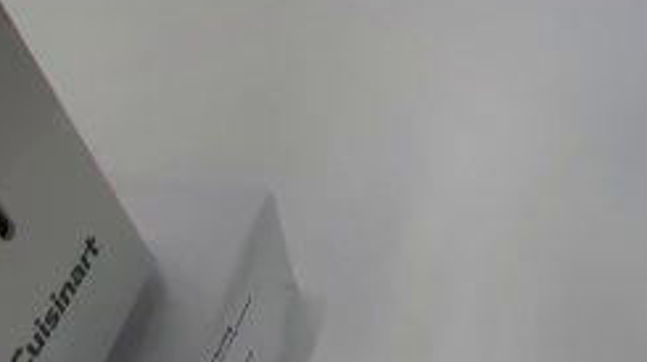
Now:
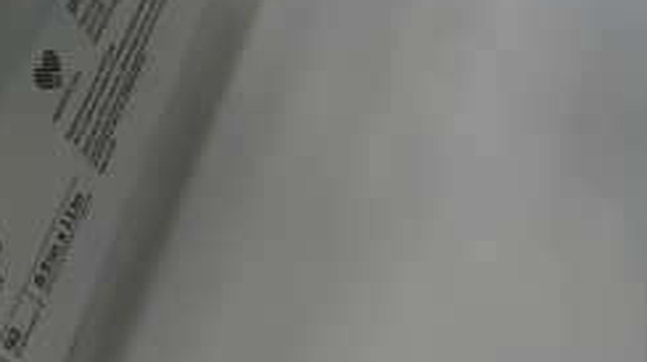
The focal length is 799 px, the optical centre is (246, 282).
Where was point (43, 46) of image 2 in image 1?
out of view
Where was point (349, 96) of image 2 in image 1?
out of view
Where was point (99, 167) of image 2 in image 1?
out of view
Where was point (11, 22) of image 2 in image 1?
out of view
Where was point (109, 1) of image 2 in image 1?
out of view
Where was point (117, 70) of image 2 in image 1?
out of view
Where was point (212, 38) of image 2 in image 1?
out of view
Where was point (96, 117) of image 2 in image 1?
out of view
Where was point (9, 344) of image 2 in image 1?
out of view
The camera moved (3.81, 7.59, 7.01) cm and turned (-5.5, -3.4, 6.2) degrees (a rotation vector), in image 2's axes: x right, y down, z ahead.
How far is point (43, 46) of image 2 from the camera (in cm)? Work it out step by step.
In image 1: out of view, so can't triangulate
Estimated depth ~ 16.7 cm
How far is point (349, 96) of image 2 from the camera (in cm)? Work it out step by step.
In image 1: out of view, so can't triangulate
Estimated depth ~ 19.7 cm
